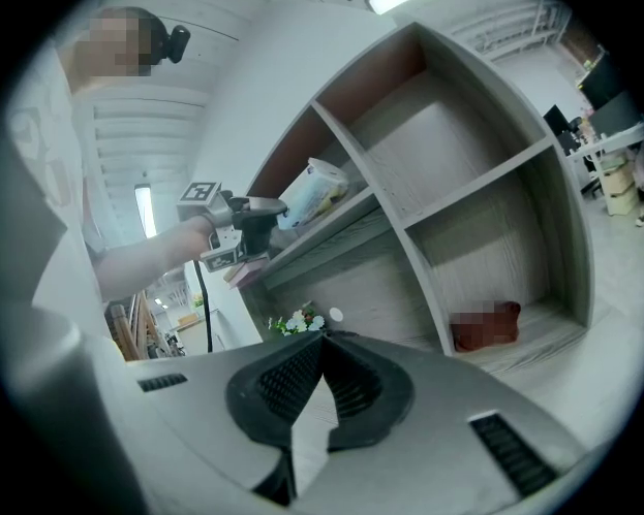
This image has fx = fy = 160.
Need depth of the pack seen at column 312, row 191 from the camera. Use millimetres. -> 254
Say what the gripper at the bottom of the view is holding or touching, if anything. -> Nothing that can be clearly seen
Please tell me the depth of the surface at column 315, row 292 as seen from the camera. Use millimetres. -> 511
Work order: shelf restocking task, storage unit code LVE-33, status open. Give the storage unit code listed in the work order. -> LVE-33
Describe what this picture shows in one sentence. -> A fisheye view over a gripper's dark jaws shows a grey wood-look shelf unit holding a few items, with a person on the left reaching another gripper device toward a white pack on a shelf.
